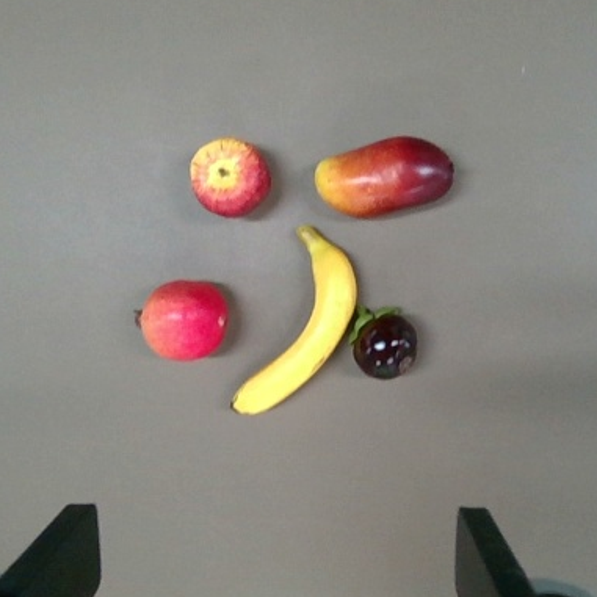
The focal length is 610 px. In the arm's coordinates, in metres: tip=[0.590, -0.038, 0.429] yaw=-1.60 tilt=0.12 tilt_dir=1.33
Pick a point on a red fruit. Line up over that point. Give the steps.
Red fruit: pixel (182, 317)
Going straight down, the gripper lands at: (354, 349)
Gap right in the picture ≈ -0.151 m
Gap up in the picture ≈ 0.034 m
Picture right, in the arm's axes = (cos(yaw), sin(yaw)) = (cos(-1.60), sin(-1.60)) = (-0.029, -1.000)
Picture up, in the arm's axes = (-sin(yaw), cos(yaw)) = (1.000, -0.029)
Move = gap right * picture right + gap up * picture up = -0.151 * (-0.029, -1.000) + 0.034 * (1.000, -0.029) = (0.038, 0.150) m
Target = tip + move = (0.590, -0.038) + (0.038, 0.150) = (0.628, 0.112) m
Distance to move = sqrt(0.038^2 + 0.150^2) = 0.155 m
Lined up to begin with (within 0.02 m)? 0.155 >= 0.02, so no
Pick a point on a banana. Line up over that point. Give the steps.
Banana: pixel (304, 356)
Going straight down, the gripper lands at: (354, 349)
Gap right in the picture ≈ -0.047 m
Gap up in the picture ≈ -0.006 m
Picture right, in the arm's axes = (cos(yaw), sin(yaw)) = (cos(-1.60), sin(-1.60)) = (-0.029, -1.000)
Picture up, in the arm's axes = (-sin(yaw), cos(yaw)) = (1.000, -0.029)
Move = gap right * picture right + gap up * picture up = -0.047 * (-0.029, -1.000) + (-0.006) * (1.000, -0.029) = (-0.005, 0.047) m
Target = tip + move = (0.590, -0.038) + (-0.005, 0.047) = (0.585, 0.009) m
Distance to move = sqrt((-0.005)^2 + 0.047^2) = 0.047 m
Lined up to begin with (within 0.02 m)? 0.047 >= 0.02, so no
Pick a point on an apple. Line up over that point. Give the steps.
Apple: pixel (232, 180)
Going straight down, the gripper lands at: (354, 349)
Gap right in the picture ≈ -0.101 m
Gap up in the picture ≈ 0.152 m
Picture right, in the arm's axes = (cos(yaw), sin(yaw)) = (cos(-1.60), sin(-1.60)) = (-0.029, -1.000)
Picture up, in the arm's axes = (-sin(yaw), cos(yaw)) = (1.000, -0.029)
Move = gap right * picture right + gap up * picture up = -0.101 * (-0.029, -1.000) + 0.152 * (1.000, -0.029) = (0.155, 0.097) m
Target = tip + move = (0.590, -0.038) + (0.155, 0.097) = (0.745, 0.059) m
Distance to move = sqrt(0.155^2 + 0.097^2) = 0.183 m
Lined up to begin with (within 0.02 m)? 0.183 >= 0.02, so no
